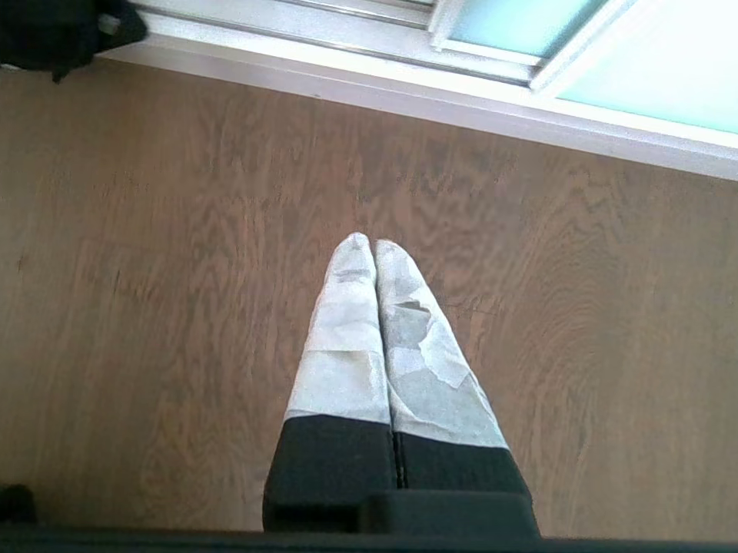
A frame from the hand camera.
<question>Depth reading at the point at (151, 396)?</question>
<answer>52.7 centimetres</answer>
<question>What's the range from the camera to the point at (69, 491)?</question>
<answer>51.1 centimetres</answer>
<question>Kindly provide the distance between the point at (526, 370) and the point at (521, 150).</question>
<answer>25.6 centimetres</answer>
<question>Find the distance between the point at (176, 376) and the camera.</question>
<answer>53.2 centimetres</answer>
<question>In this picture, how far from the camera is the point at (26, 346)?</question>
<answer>51.3 centimetres</answer>
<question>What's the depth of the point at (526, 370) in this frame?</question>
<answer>59.0 centimetres</answer>
